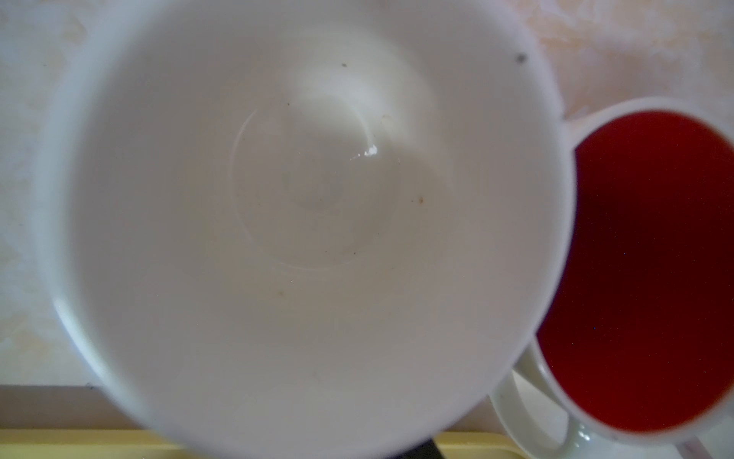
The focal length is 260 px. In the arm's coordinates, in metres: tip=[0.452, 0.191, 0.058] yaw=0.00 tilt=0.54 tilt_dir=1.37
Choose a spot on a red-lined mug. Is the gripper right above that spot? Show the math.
Red-lined mug: pixel (643, 270)
Where the gripper would land: (350, 328)
Error right in the image ~ 0.108 m
Error up in the image ~ 0.034 m
Image right, in the arm's axes = (cos(yaw), sin(yaw)) = (cos(0.00), sin(0.00)) = (1.000, 0.000)
Image up, in the arm's axes = (-sin(yaw), cos(yaw)) = (0.000, 1.000)
Move = error right * image right + error up * image up = 0.108 * (1.000, 0.000) + 0.034 * (0.000, 1.000) = (0.108, 0.034) m
Goal = tip + move = (0.452, 0.191) + (0.108, 0.034) = (0.560, 0.225) m
Length of the move = sqrt(0.108**2 + 0.034**2) = 0.113 m
Lined up (within 0.02 m)? 0.113 >= 0.02, so no
